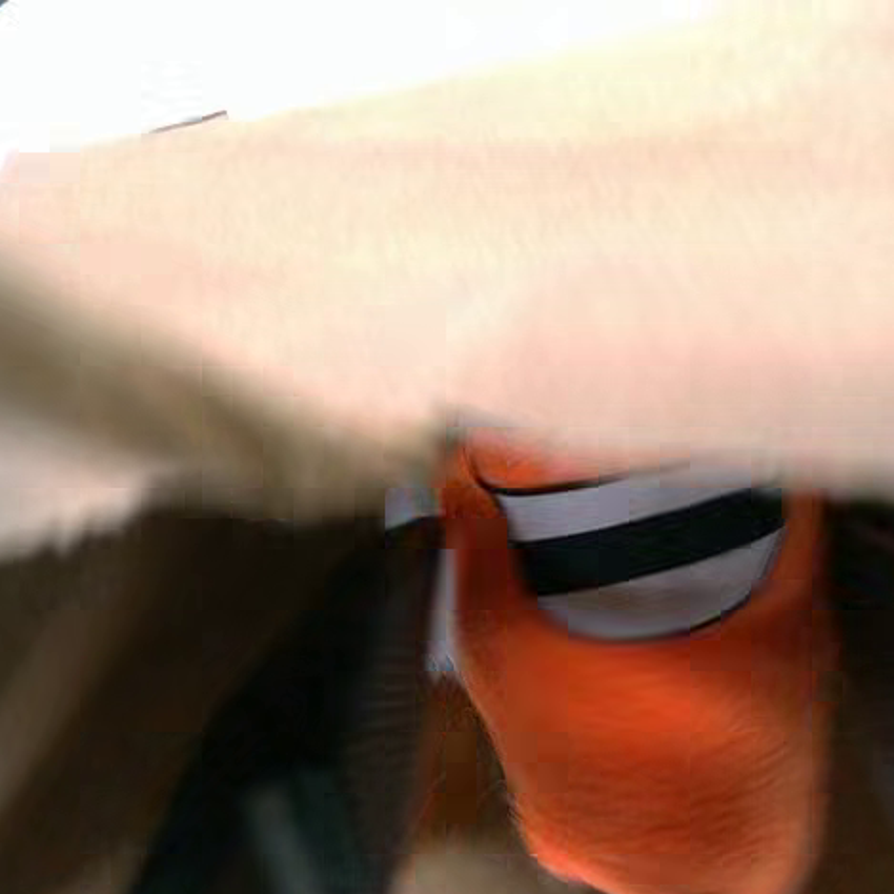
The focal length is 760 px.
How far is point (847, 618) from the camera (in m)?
0.085
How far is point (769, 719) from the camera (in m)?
0.086
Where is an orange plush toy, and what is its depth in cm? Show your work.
Pixel: (647, 652)
Edges: (462, 674), (822, 674)
Apparent size = 822 - 462 = 360 px
Actual size ≈ 4.4 cm
Distance from the camera = focal length * actual size / apparent size = 760 * 4.4 / 360 = 9.3 cm
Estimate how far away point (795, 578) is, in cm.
8.9
